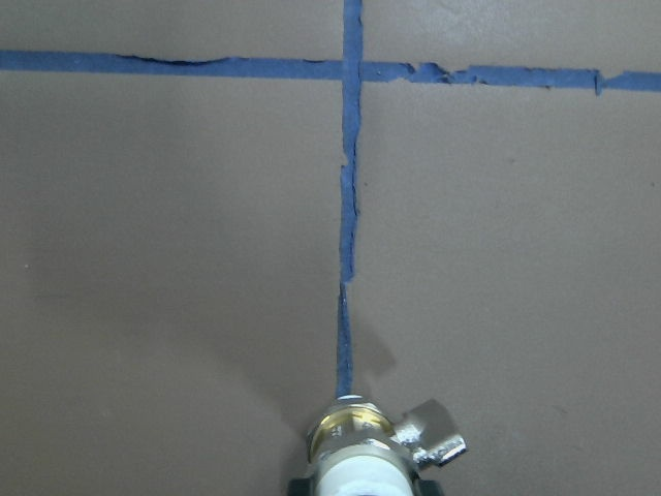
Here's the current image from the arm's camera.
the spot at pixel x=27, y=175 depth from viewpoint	23.3 cm.
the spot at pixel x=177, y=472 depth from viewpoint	23.1 cm.
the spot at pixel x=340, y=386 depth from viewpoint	23.5 cm.
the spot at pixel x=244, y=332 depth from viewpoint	23.4 cm.
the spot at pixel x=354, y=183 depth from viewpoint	23.7 cm.
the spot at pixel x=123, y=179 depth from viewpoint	23.4 cm.
